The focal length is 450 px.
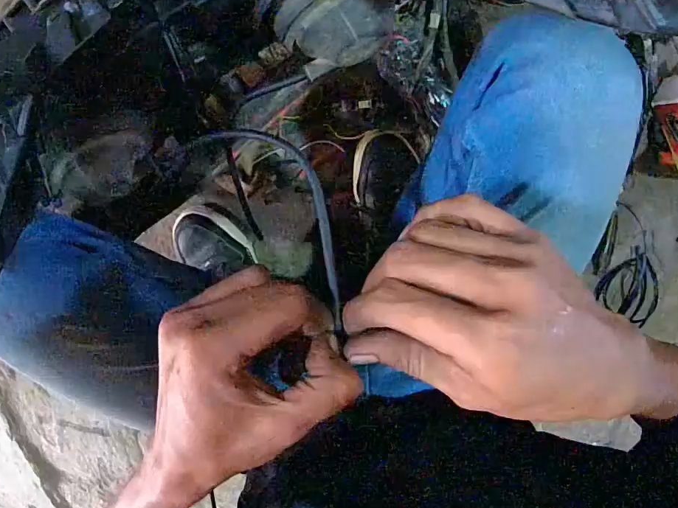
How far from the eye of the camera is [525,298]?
169 millimetres

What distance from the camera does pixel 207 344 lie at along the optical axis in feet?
0.619

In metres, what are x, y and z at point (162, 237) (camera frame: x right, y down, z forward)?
(-0.274, -0.021, 0.669)

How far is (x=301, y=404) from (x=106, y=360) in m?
0.184

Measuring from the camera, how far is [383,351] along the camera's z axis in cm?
20.7

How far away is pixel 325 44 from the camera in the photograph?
8.11 inches

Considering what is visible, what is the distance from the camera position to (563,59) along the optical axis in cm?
20.7

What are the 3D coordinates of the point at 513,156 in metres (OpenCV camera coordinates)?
(0.107, -0.056, 0.256)

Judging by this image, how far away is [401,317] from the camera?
7.37 inches

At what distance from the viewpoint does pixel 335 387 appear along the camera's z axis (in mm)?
199

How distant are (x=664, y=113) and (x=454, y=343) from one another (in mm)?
745

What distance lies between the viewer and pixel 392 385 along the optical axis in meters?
0.253

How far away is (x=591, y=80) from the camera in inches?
8.08

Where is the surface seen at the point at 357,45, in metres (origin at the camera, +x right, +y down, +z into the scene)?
(0.010, -0.102, 0.207)
